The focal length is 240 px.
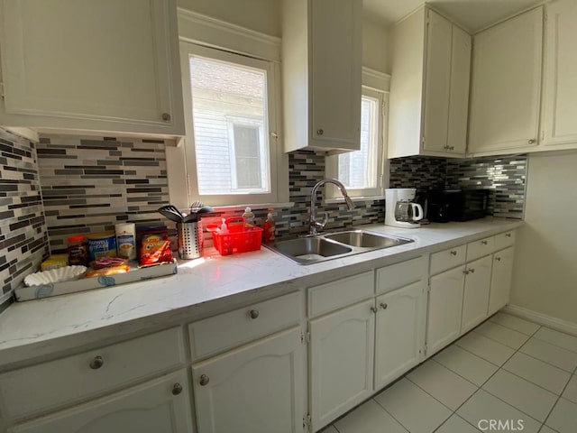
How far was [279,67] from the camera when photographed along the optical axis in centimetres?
150

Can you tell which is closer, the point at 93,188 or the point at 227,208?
the point at 93,188

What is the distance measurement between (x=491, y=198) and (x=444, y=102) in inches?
41.0

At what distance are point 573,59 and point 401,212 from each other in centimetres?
143

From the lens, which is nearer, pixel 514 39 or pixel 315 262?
pixel 315 262

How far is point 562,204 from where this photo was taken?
6.08 ft

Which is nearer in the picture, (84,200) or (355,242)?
(84,200)

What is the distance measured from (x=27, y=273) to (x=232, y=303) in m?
0.71

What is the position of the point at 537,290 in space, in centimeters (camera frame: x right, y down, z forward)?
(209, 62, 202)

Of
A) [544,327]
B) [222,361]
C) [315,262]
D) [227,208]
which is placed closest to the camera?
[222,361]

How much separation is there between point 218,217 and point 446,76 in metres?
2.00

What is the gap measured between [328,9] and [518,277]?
2567mm

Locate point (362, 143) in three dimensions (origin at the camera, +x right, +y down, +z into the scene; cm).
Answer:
(61, -60, 199)

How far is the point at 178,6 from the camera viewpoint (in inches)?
47.1

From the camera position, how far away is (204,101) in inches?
51.9

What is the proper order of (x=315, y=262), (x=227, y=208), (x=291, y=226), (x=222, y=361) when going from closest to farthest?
(x=222, y=361) < (x=315, y=262) < (x=227, y=208) < (x=291, y=226)

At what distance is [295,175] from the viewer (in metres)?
1.63

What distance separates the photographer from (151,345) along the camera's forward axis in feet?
2.22

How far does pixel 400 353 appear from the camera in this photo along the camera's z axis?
133cm

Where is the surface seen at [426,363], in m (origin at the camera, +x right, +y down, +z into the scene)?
(0.90, 0.96, 1.57)

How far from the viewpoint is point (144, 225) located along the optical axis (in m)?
1.19

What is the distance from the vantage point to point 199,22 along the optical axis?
1243 mm

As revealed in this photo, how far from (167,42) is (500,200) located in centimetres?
274
